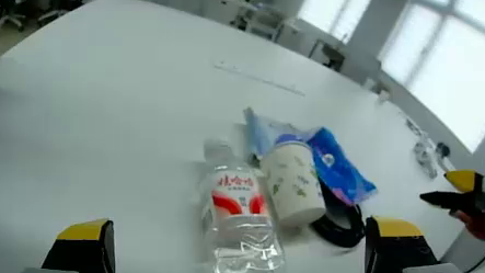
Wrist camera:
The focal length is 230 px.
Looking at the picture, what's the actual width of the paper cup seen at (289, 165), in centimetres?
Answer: 5.4
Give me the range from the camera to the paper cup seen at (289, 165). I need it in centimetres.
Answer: 24.5
